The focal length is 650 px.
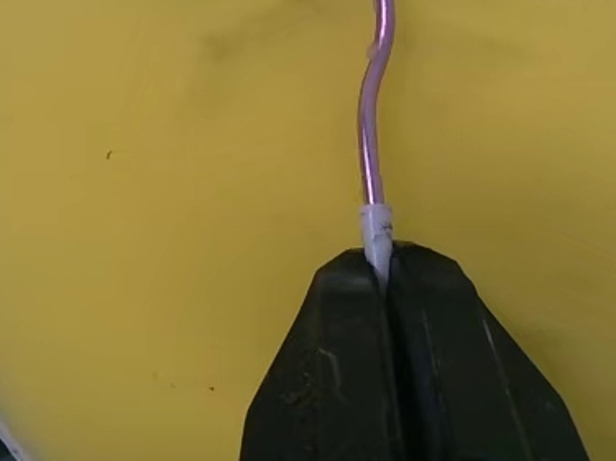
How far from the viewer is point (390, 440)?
6.2 cm

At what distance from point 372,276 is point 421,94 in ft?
0.134

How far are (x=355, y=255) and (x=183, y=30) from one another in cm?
6.2

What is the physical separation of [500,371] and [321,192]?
0.049 metres

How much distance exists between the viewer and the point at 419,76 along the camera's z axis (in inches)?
4.41

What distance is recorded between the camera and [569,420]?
0.066 m

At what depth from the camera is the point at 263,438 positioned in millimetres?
65

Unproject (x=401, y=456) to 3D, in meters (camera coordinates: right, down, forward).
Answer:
(0.009, 0.021, 0.061)

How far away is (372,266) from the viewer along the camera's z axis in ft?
0.292

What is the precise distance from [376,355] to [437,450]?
0.039 ft

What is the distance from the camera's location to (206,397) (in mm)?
103

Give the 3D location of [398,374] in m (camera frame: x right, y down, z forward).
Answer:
(0.010, 0.016, 0.074)

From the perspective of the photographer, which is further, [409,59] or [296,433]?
[409,59]

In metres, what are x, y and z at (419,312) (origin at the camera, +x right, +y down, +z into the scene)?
(0.013, 0.010, 0.077)

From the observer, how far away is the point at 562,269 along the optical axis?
9.9cm

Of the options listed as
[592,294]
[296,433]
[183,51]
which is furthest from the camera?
[183,51]

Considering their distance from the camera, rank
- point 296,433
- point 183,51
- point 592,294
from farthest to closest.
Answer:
point 183,51, point 592,294, point 296,433

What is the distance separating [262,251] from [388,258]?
0.026m

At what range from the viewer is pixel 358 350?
71mm

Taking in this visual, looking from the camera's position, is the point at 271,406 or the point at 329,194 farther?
the point at 329,194

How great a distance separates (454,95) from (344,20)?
2.6 cm

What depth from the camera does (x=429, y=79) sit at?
4.39 inches

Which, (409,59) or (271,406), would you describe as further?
(409,59)
